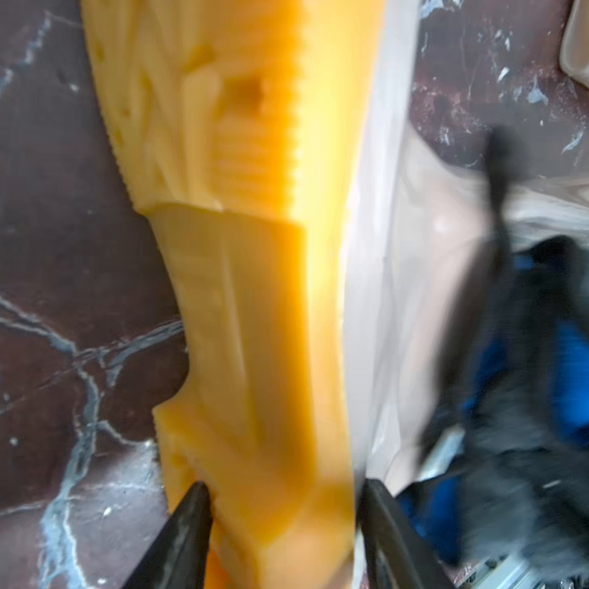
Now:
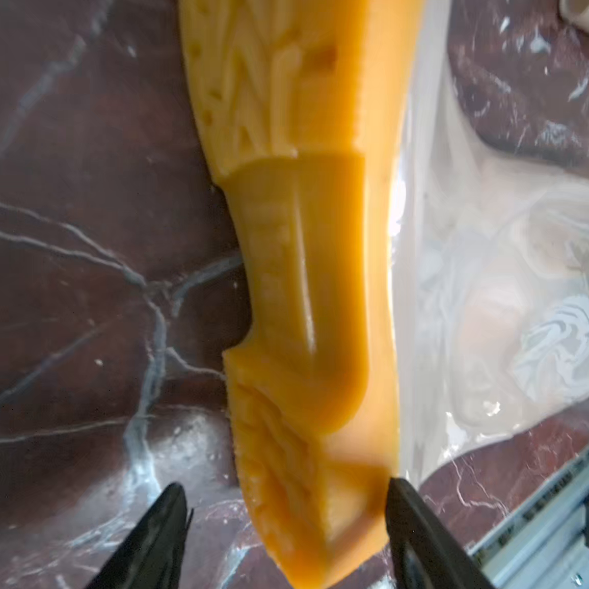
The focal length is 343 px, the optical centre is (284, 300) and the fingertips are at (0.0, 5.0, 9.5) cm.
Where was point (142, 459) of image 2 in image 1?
[62, 545]
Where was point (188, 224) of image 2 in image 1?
[134, 284]
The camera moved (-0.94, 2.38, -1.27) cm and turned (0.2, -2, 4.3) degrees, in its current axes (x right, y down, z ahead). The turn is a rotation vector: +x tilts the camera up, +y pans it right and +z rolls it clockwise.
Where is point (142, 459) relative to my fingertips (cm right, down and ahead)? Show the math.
Same point in image 1: (62, 545)
Lens distortion: small
Without the rotation = (62, 545) rotated by (-0.2, 2, -4.3) degrees = (97, 557)
Parallax in y = 557 − 459 = 98 px
Pixels from centre = 557 − 300 = 257 px
Depth = (focal length × move down − pixels from centre × move ahead) ÷ parallax = (343 × 2.38 − 257 × (-1.27)) ÷ 98 = (816.34 − (-326.39)) ÷ 98 = 1142.73 ÷ 98 = 11.7 cm
Right of the camera ≈ -4.8 cm
Down from the camera ≈ 5.0 cm
From the fingertips = (right, down, depth) − fingertips = (-4.8, 5.0, 11.7) − (0.0, 5.0, 9.5) = (-4.8, 0.0, 2.2) cm
Is that point where the fingertips would close? no
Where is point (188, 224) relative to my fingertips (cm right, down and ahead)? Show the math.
Same point in image 1: (134, 284)
Lens distortion: small
Without the rotation = (134, 284) rotated by (-0.2, 2, -4.3) degrees = (147, 296)
Parallax in y = 296 − 224 = 72 px
Pixels from centre = 296 − 300 = -4 px
Depth = (focal length × move down − pixels from centre × move ahead) ÷ parallax = (343 × 2.38 − (-4) × (-1.27)) ÷ 72 = (816.34 − 5.08) ÷ 72 = 811.26 ÷ 72 = 11.3 cm
Right of the camera ≈ -3.1 cm
Down from the camera ≈ -2.3 cm
From the fingertips = (right, down, depth) − fingertips = (-3.1, -2.3, 11.3) − (0.0, 5.0, 9.5) = (-3.1, -7.3, 1.8) cm
Is that point where the fingertips would close? no
